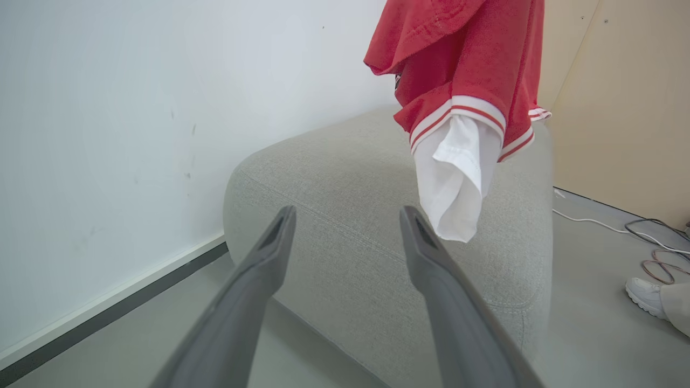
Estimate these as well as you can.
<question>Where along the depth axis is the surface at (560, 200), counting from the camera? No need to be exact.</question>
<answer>119 cm</answer>
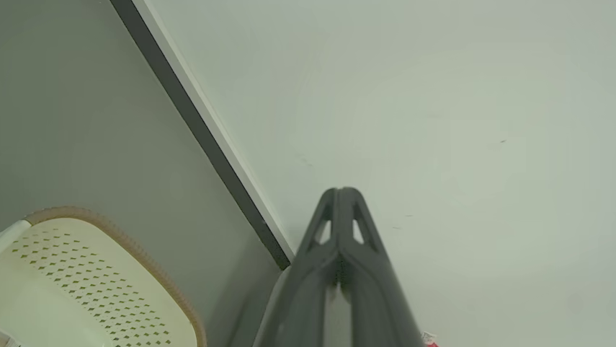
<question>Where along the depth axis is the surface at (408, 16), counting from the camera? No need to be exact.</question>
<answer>54 cm</answer>
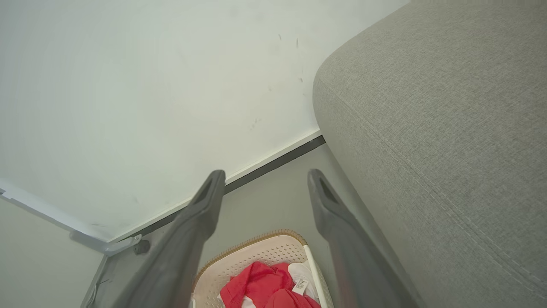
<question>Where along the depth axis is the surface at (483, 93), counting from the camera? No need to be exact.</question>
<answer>18 cm</answer>
